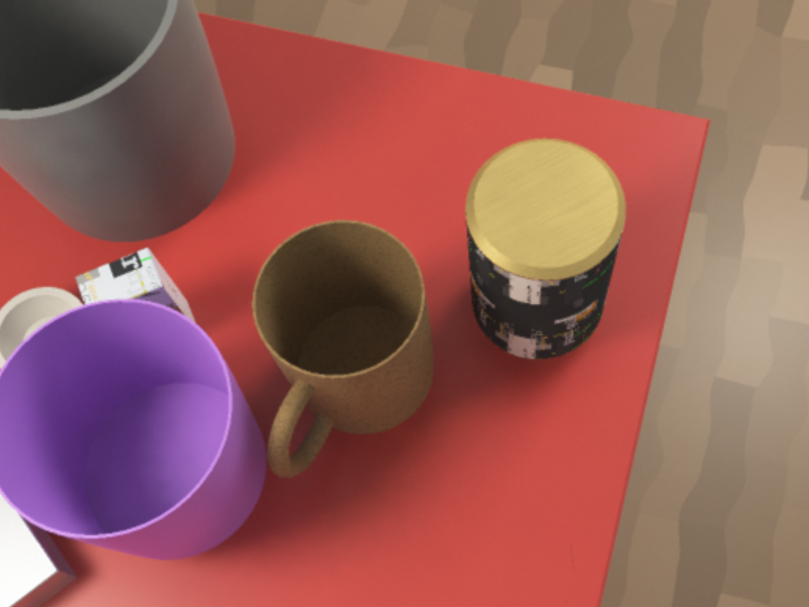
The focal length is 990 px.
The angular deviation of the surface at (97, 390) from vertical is 4°.
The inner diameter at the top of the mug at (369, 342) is 0.08 meters.
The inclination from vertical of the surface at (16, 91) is 4°.
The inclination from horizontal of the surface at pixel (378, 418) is 88°.
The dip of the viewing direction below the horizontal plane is 66°.
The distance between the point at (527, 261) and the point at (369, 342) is 0.14 meters.
